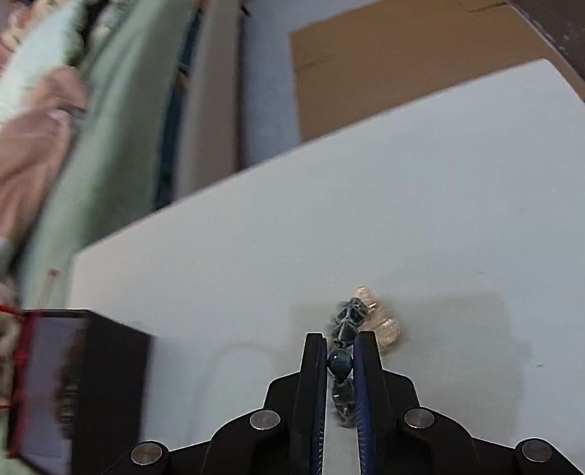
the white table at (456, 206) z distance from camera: 19 cm
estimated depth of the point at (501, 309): 16 cm
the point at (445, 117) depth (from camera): 22 cm
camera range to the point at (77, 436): 18 cm
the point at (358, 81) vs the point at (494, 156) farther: the point at (358, 81)
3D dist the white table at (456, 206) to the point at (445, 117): 7 cm
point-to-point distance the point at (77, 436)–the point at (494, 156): 29 cm
